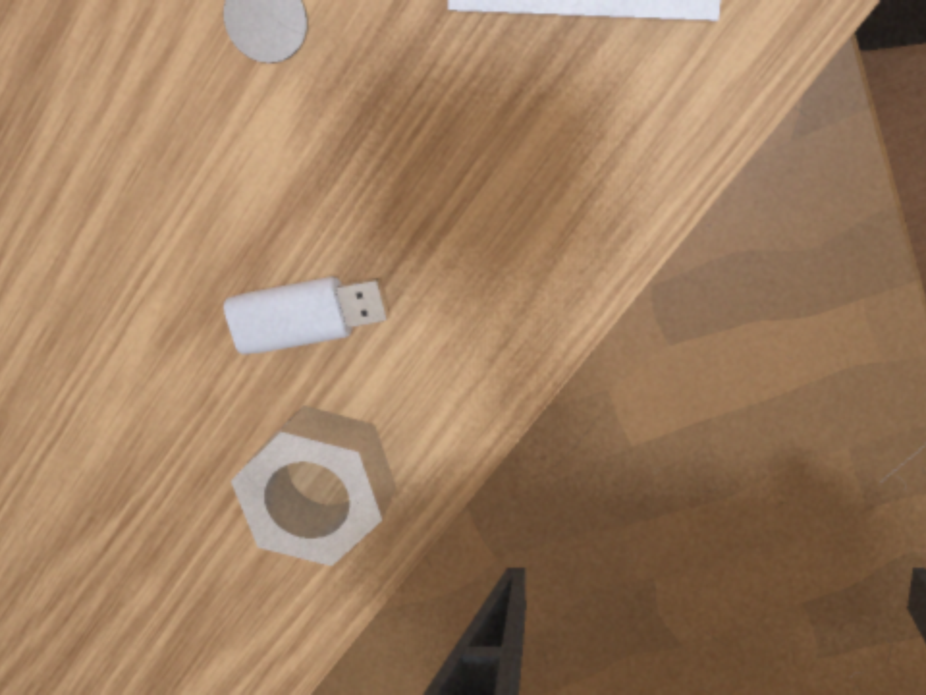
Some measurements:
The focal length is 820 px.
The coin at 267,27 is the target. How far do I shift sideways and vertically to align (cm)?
About 10.9 centimetres to the left and 10.5 centimetres up.
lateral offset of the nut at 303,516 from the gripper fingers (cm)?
Should be 11.0 centimetres to the left.
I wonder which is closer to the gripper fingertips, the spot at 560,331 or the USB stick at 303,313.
Should be the spot at 560,331.
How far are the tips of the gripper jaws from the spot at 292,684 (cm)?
That's about 18.7 centimetres.
